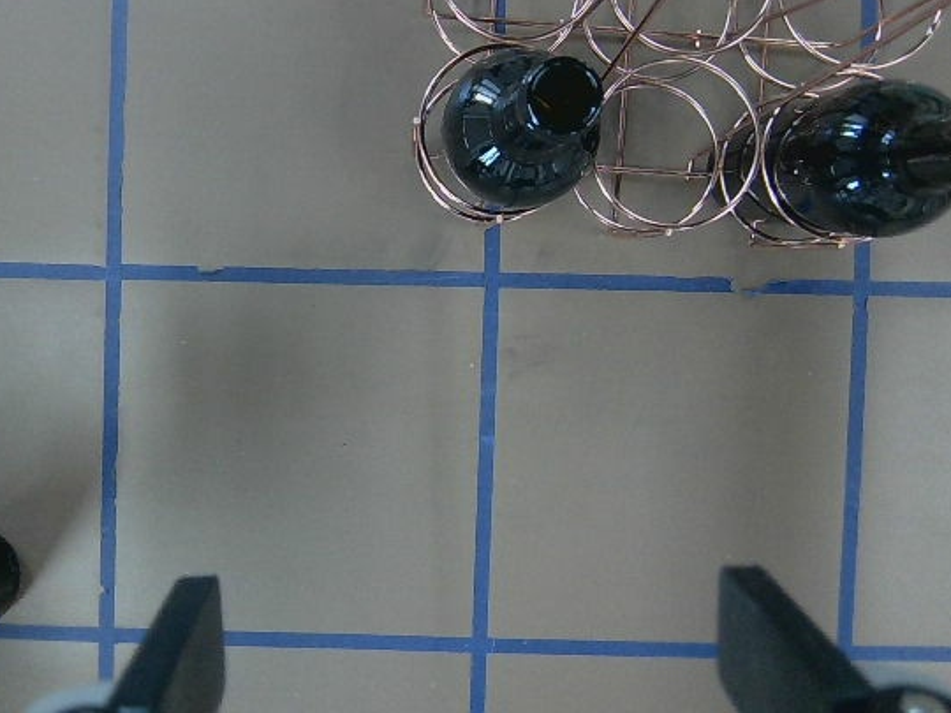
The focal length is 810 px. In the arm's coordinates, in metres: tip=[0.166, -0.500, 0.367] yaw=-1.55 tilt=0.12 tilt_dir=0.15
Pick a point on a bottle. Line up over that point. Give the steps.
Bottle: pixel (523, 110)
Going straight down, the gripper lands at: (434, 396)
Offset right in the picture ≈ 0.028 m
Offset up in the picture ≈ 0.121 m
Picture right, in the arm's axes = (cos(yaw), sin(yaw)) = (cos(-1.55), sin(-1.55)) = (0.021, -1.000)
Picture up, in the arm's axes = (-sin(yaw), cos(yaw)) = (1.000, 0.021)
Move = offset right × picture right + offset up × picture up = 0.028 × (0.021, -1.000) + 0.121 × (1.000, 0.021) = (0.122, -0.025) m
Goal = tip + move = (0.166, -0.500) + (0.122, -0.025) = (0.288, -0.525) m
Distance to move = √(0.122² + (-0.025)²) = 0.125 m
Already lined up (within 0.02 m)? 0.125 ≥ 0.02, so no
